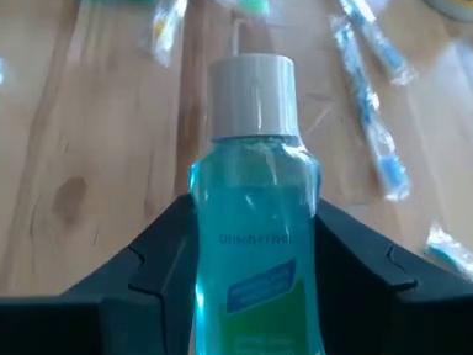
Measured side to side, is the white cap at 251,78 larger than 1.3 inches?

nope

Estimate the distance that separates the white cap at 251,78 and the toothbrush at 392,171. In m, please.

about 0.260 meters

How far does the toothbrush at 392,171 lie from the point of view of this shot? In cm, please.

about 31.4 centimeters

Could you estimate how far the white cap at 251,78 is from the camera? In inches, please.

about 3.6 inches

